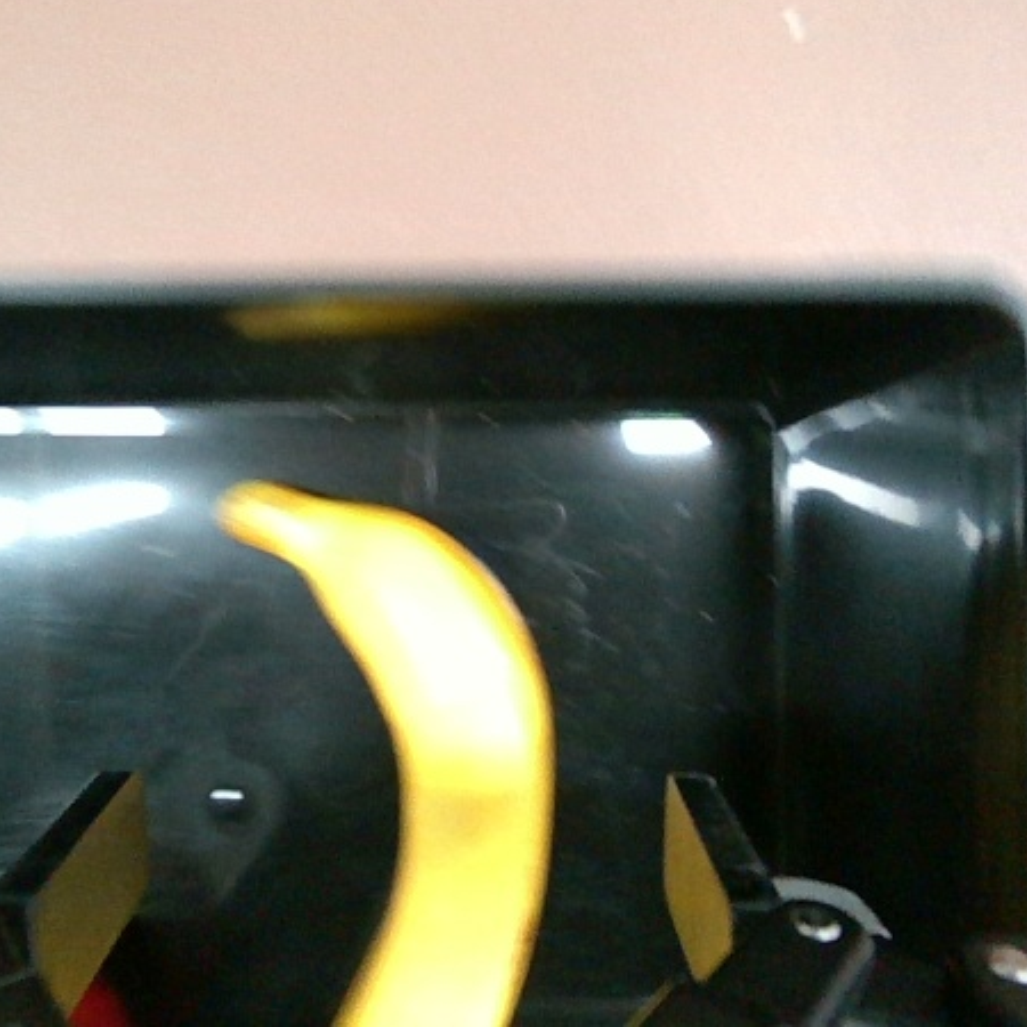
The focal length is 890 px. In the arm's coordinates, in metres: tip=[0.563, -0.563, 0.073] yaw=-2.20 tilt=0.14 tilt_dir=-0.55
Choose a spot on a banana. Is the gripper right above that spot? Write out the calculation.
Banana: at (441, 644)
Where the gripper would land: (418, 772)
Error right in the picture ≈ 0.005 m
Error up in the picture ≈ 0.029 m
Picture right, in the arm's axes = (cos(yaw), sin(yaw)) = (cos(-2.20), sin(-2.20)) = (-0.589, -0.808)
Picture up, in the arm's axes = (-sin(yaw), cos(yaw)) = (0.808, -0.589)
Move = error right * picture right + error up * picture up = 0.005 * (-0.589, -0.808) + 0.029 * (0.808, -0.589) = (0.020, -0.021) m
Target = tip + move = (0.563, -0.563) + (0.020, -0.021) = (0.583, -0.584) m
Distance to move = sqrt(0.020^2 + (-0.021)^2) = 0.029 m
Lined up (within 0.02 m)? 0.029 >= 0.02, so no
